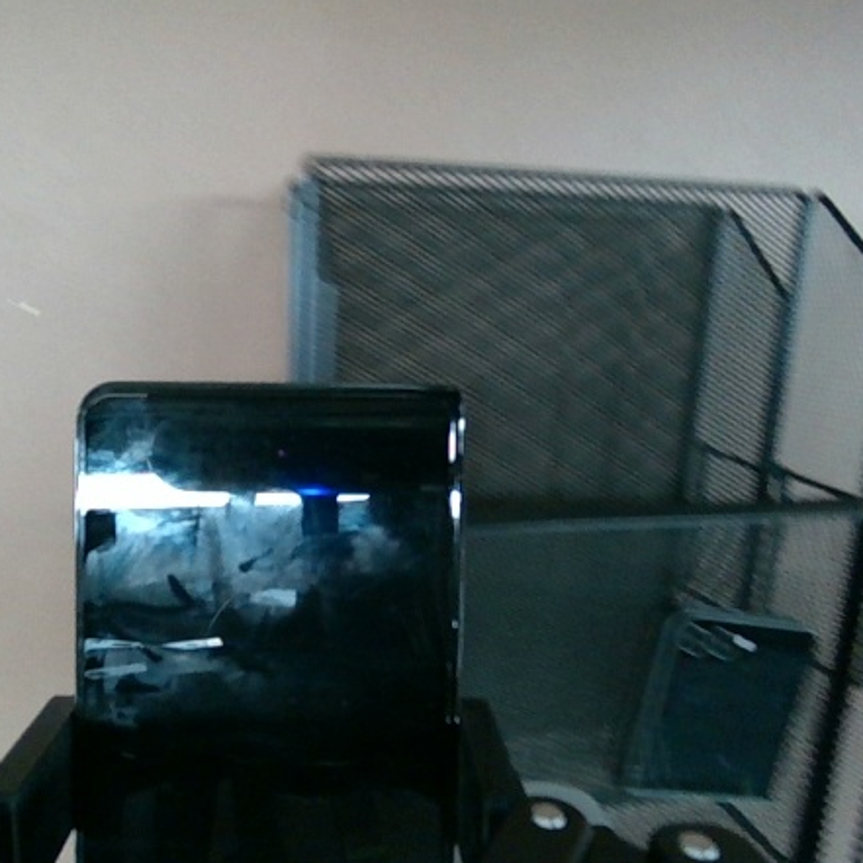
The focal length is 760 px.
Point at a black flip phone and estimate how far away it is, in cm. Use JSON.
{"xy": [269, 525], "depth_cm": 13.9}
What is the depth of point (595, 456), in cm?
43.7
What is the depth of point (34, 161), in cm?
35.6
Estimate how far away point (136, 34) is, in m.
0.353
